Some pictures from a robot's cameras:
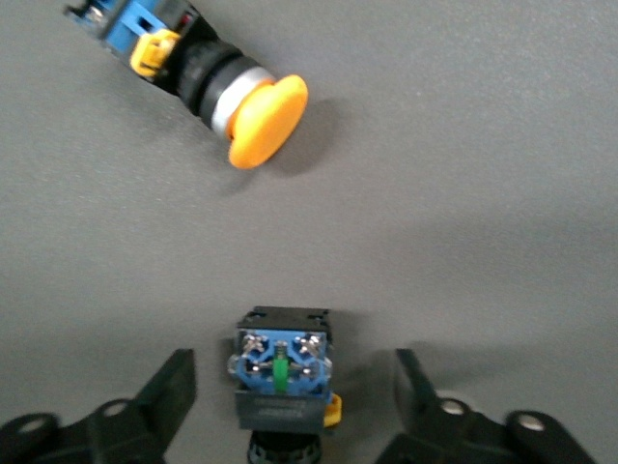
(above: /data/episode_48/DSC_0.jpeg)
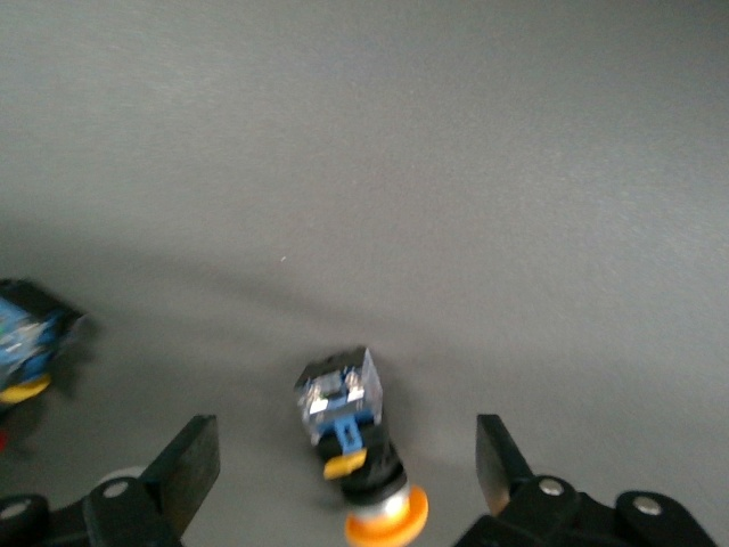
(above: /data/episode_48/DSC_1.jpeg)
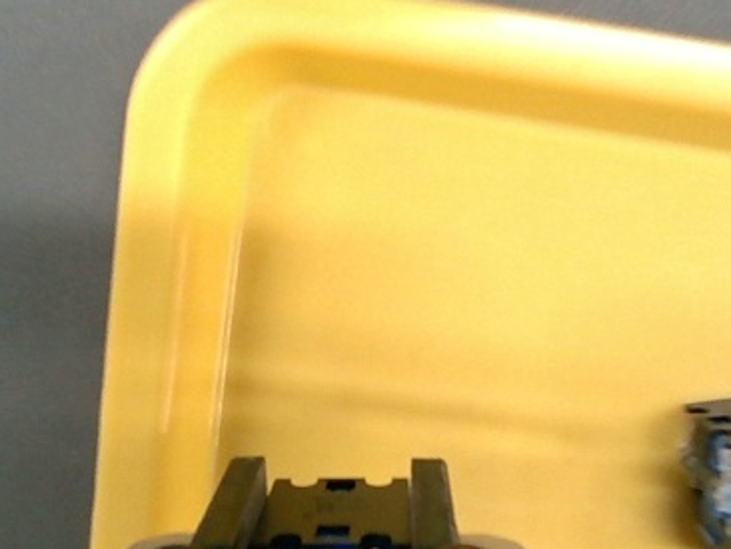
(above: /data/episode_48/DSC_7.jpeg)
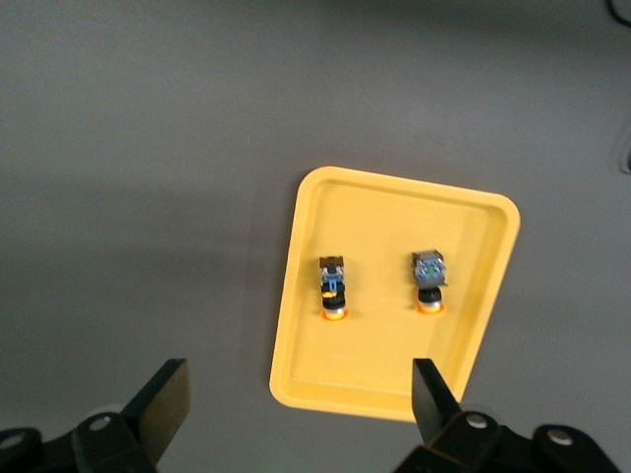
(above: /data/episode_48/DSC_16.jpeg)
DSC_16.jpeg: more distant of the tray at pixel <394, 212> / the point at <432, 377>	tray at pixel <394, 212>
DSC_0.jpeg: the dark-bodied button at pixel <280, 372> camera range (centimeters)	13.0
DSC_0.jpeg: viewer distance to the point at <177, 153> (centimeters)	15.4
